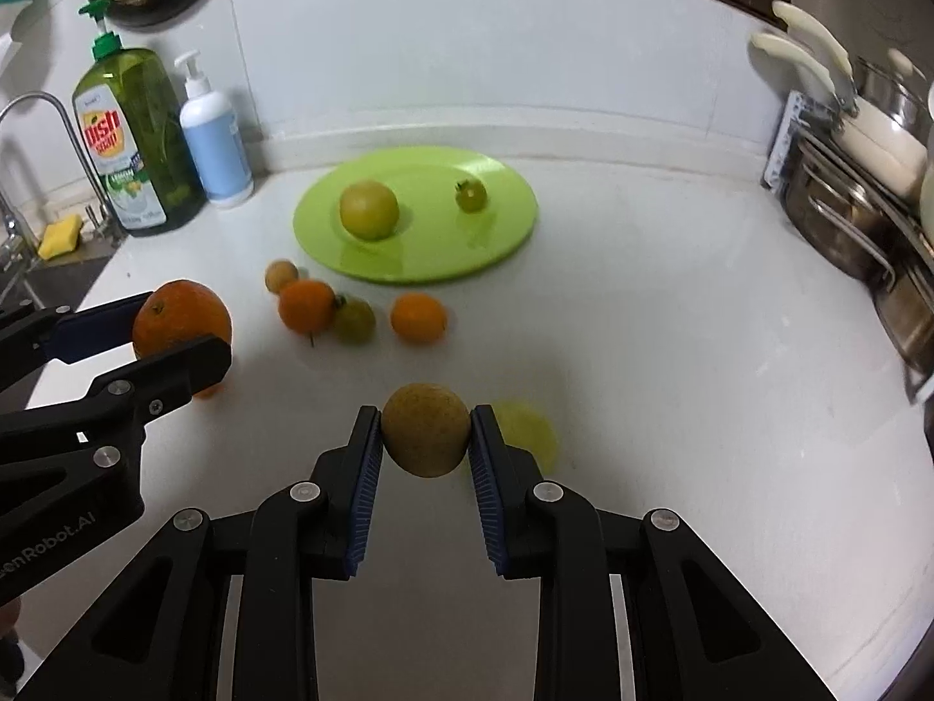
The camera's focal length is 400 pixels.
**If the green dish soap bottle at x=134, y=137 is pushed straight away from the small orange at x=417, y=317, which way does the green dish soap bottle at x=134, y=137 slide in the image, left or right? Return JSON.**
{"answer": "left"}

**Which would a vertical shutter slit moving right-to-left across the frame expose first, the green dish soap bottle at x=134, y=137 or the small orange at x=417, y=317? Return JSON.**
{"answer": "the small orange"}

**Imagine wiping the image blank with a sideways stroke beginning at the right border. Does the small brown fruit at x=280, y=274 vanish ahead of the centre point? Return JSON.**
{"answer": "no"}

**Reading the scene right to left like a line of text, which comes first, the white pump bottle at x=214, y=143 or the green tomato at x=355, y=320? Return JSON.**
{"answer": "the green tomato"}

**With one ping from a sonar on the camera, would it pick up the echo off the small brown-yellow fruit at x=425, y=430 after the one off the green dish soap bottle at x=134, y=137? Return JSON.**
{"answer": "no"}

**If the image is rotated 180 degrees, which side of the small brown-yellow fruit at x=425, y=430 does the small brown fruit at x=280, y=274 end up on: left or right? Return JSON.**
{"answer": "right"}

